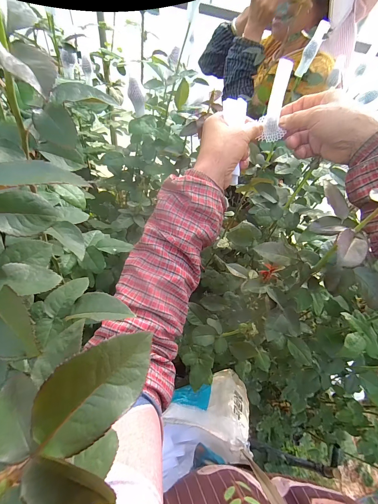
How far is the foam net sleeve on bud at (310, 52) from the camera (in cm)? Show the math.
Opposite edges: (327, 20), (296, 76)
Physical size ≈ 14.7 cm
Size in pixels = √((327 - 296)² + (76 - 20)²) = 64 px
Focal length ≈ 250 px
Distance = focal length · physical size / size in pixels = 250 · 14.7 / 64 = 57.4 cm
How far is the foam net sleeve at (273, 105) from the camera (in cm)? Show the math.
Opposite edges: (281, 58), (269, 142)
Physical size ≈ 11.7 cm
Size in pixels = √((281 - 269)² + (142 - 58)²) = 85 px
Distance = focal length · physical size / size in pixels = 250 · 11.7 / 85 = 34.4 cm
